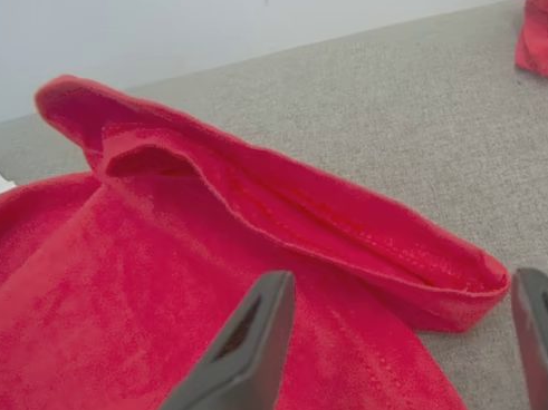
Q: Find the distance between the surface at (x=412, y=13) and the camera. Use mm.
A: Approximately 508 mm
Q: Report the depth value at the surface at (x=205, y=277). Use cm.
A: Approximately 19.2 cm
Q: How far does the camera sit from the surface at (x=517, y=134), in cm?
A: Approximately 20.9 cm
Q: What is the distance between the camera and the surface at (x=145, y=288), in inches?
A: Approximately 7.7 in
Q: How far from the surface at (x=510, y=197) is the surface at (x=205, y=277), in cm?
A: Approximately 10.8 cm
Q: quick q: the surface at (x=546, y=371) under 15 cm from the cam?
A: Yes
